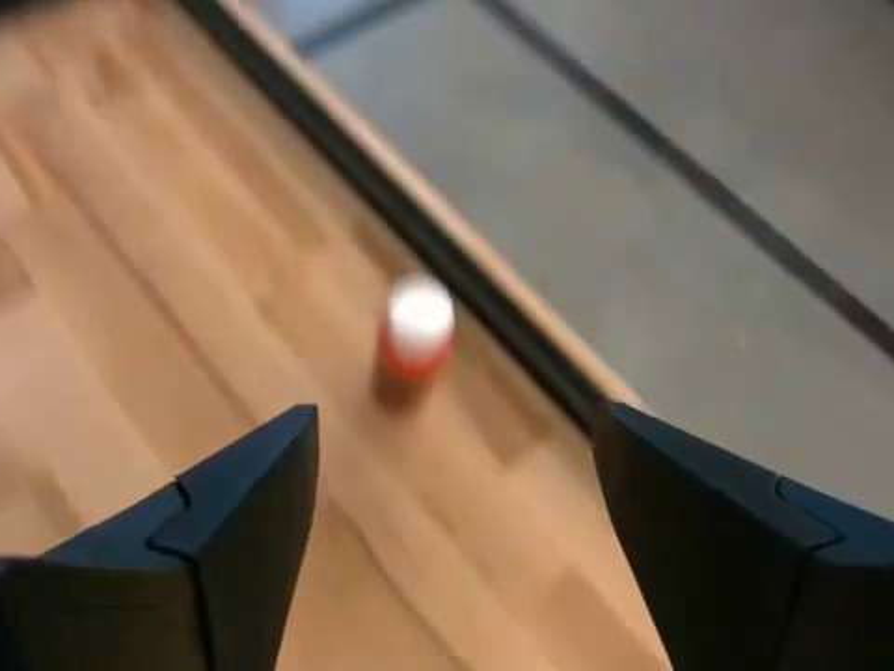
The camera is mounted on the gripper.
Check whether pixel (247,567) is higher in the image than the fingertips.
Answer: No.
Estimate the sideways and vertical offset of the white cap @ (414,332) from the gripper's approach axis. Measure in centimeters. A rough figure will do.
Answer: To line the gripper up with the white cap @ (414,332) in its own frame, it should move 1 cm to the left and 3 cm down.
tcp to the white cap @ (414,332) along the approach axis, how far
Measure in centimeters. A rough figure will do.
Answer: The approach-axis offset between the TCP and the white cap @ (414,332) is 14 cm.
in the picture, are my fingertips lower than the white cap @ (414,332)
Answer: Yes.
